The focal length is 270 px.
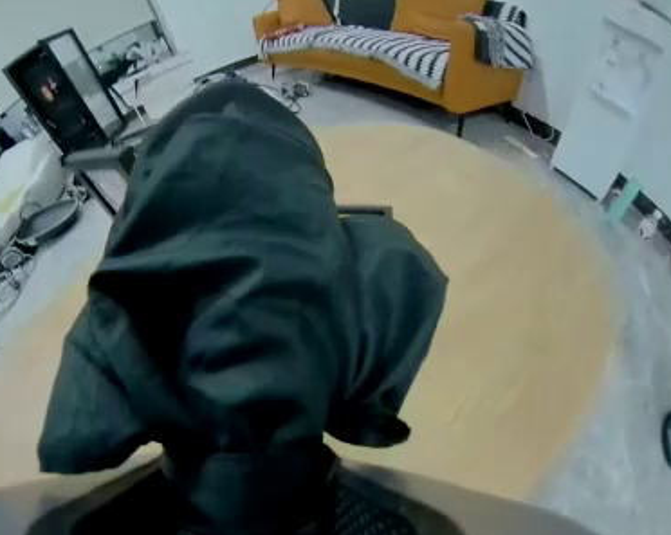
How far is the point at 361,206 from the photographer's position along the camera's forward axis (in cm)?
32.5

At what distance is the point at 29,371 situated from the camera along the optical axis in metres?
0.181

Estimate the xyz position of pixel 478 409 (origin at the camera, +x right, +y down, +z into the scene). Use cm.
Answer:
(11.6, 10.1, 19.1)

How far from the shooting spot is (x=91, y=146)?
1.677 m

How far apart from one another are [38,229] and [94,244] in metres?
0.572

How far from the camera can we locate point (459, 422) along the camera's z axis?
0.185 m

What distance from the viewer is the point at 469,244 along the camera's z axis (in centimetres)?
29.4

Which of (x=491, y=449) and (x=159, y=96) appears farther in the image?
(x=159, y=96)

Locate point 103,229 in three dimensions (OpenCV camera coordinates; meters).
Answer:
(-1.110, -0.250, 1.053)

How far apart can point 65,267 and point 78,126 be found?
5.100ft

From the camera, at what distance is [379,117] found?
150.0 centimetres

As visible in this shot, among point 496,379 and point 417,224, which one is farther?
point 417,224

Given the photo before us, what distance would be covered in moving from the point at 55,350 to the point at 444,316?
1.413 ft

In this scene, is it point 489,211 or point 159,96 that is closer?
point 489,211

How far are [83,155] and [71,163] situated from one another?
2.5 centimetres

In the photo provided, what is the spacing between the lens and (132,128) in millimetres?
1897

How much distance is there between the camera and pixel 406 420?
0.605 feet

